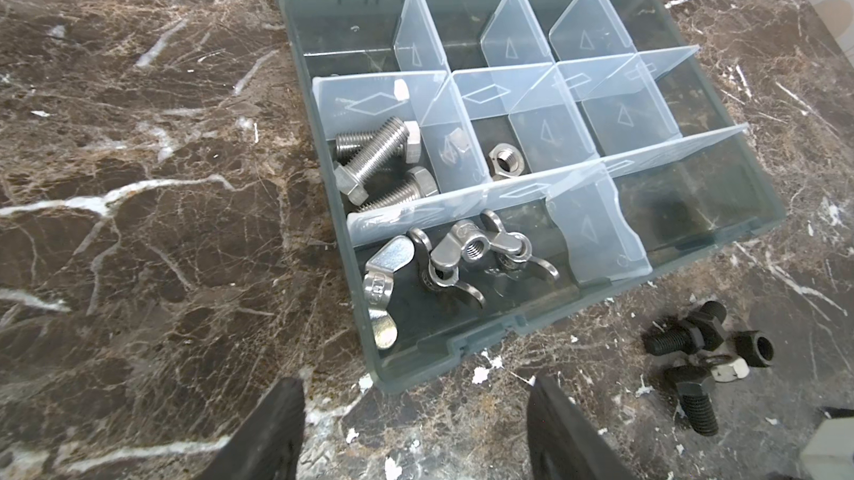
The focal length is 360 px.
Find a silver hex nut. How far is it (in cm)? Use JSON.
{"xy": [507, 159], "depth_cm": 24.8}
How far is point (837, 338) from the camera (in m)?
0.288
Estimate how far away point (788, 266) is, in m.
0.301
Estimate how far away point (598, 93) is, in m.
0.275
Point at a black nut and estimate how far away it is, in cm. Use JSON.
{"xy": [756, 347], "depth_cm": 25.6}
